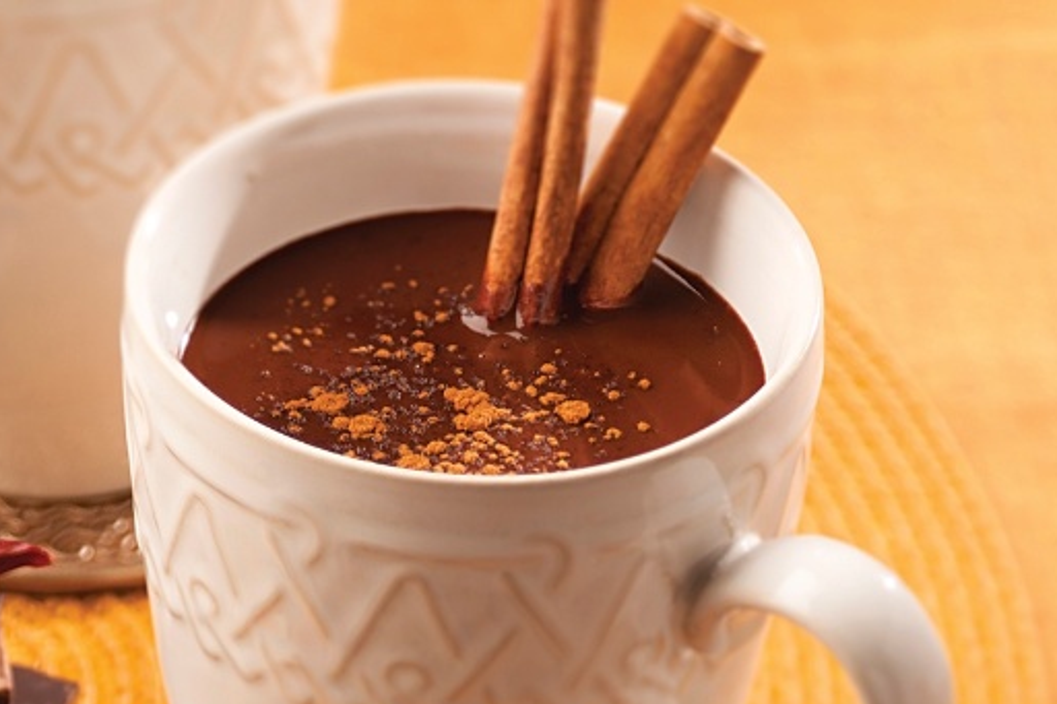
Find the distance between the cinnamon stick located at x=669, y=168 and the camera. Report lengths in centimetres.
about 37.3 centimeters
